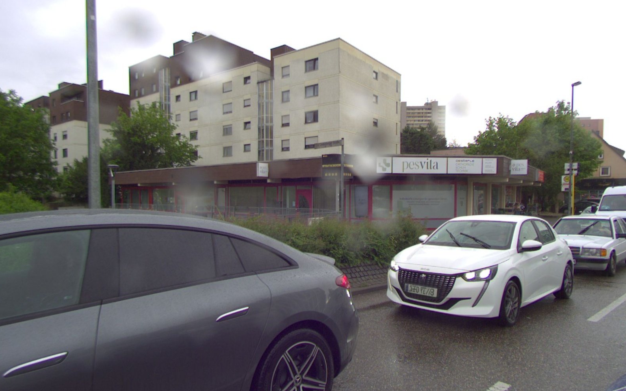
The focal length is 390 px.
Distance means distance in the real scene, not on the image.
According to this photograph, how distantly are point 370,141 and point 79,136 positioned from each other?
145 ft

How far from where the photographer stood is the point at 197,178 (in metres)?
28.6

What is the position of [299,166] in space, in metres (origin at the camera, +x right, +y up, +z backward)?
(-0.77, 1.62, -23.02)

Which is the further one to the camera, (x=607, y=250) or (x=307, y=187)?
(x=307, y=187)

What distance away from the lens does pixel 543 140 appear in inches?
1641

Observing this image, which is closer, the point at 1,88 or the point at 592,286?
the point at 1,88

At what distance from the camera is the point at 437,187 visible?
73.8 ft

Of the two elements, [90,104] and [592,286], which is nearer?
[90,104]

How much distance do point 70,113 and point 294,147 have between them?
3799cm

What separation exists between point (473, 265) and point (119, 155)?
38378 millimetres

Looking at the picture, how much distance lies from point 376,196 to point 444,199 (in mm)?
3910

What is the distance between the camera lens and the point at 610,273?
9.42 meters

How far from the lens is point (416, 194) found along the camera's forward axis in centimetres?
2208

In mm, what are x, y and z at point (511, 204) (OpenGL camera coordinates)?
(16537, -748, -33649)

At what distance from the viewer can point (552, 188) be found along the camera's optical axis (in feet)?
128

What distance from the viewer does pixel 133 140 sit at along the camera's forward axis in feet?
123

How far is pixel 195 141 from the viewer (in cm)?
5475

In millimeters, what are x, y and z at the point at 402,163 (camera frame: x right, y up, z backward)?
(4633, 1559, -20592)

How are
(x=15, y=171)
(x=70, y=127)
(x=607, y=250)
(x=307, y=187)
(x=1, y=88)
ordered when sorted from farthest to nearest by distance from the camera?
(x=70, y=127), (x=15, y=171), (x=307, y=187), (x=607, y=250), (x=1, y=88)

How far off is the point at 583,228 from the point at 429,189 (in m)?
11.1

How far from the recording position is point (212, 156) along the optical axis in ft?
172

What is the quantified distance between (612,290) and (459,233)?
9.86 ft

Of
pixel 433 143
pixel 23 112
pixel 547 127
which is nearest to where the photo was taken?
pixel 23 112
